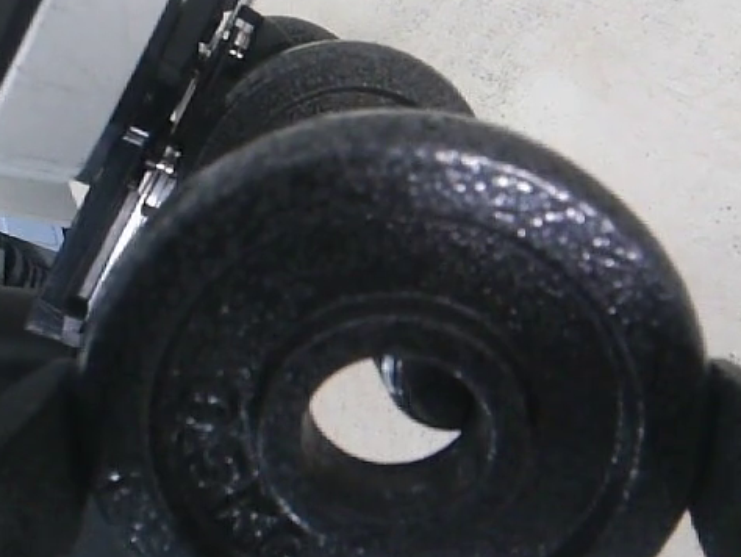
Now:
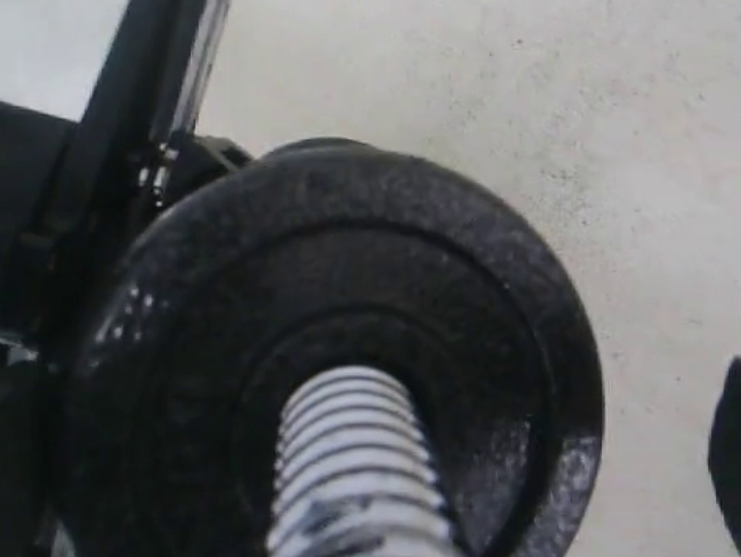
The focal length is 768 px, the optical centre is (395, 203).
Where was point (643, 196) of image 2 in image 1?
[552, 96]
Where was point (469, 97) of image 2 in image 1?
[417, 7]
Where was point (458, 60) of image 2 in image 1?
out of view
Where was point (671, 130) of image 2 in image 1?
[580, 47]
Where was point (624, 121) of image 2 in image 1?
[545, 37]
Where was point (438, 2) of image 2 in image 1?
out of view
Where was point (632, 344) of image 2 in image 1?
hidden
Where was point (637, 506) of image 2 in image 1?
hidden
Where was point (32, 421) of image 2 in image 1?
on the gripper
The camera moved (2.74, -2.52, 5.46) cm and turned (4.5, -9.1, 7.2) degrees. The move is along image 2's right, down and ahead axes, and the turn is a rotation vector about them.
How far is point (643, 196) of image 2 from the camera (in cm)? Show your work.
Same point in image 1: (552, 96)
Lens distortion: small
With the camera's turn undone = (552, 96) rotated by (-4.5, 9.1, -7.2) degrees = (670, 126)
Parallax in y = 126 - 196 = -70 px
Pixels from centre = 126 - 203 = -77 px
Depth = (focal length × move down - pixels from centre × move ahead) / parallax = (768 × (-2.52) - (-77) × 5.46) / (-70) = (-1935.36 - (-420.42)) / (-70) = -1514.94 / (-70) = 21.6 cm
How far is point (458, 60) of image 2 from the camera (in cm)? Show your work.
Same point in image 1: out of view, so can't triangulate
Estimated depth ≈ 31.2 cm
